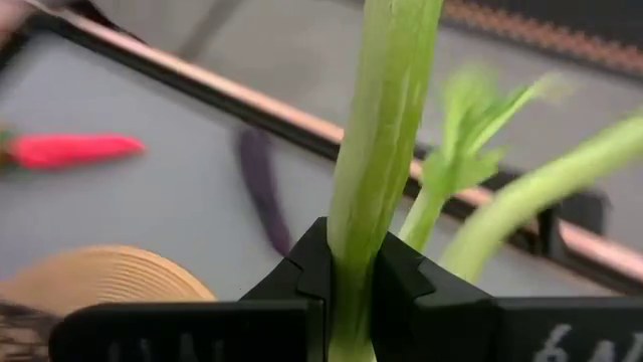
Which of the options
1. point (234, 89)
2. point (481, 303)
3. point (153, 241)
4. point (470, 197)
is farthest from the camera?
point (234, 89)

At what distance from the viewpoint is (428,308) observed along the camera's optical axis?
0.177ft

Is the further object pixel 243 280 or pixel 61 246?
pixel 61 246

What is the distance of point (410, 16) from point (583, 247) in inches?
13.75

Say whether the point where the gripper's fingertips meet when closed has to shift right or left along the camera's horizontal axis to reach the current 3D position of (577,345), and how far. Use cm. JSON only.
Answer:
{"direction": "right", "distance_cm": 1.8}

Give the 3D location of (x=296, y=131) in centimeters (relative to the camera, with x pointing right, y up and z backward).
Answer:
(-2.7, 5.5, -39.3)

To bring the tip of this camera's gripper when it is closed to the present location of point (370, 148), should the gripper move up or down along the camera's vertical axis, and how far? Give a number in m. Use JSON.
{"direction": "up", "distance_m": 0.025}

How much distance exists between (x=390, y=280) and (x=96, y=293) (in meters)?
0.402

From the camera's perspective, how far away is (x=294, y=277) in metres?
0.066

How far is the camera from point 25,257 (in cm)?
38.3

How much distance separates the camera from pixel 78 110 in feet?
1.515

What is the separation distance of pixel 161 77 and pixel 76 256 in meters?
0.253

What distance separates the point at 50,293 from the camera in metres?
0.362

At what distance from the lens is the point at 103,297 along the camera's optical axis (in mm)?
353

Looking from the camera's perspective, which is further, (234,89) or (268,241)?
(234,89)

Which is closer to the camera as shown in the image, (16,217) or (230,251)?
(230,251)

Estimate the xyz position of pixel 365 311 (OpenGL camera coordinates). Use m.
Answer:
(0.012, -0.034, -0.083)

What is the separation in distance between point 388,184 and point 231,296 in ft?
1.021

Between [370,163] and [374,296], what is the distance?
0.034 meters

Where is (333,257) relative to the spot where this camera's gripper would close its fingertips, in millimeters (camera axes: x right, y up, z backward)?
(-7, -1, 30)

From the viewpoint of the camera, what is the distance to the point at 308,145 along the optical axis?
15.23 inches

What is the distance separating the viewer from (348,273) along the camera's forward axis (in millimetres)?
80

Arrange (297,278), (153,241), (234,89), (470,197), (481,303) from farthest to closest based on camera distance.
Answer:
(234,89) → (153,241) → (470,197) → (297,278) → (481,303)

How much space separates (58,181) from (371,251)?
0.490 m

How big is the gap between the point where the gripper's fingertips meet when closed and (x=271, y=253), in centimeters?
25.8

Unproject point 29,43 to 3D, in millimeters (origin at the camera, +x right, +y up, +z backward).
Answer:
(-466, 215, -520)

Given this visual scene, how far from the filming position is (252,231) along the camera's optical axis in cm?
36.4
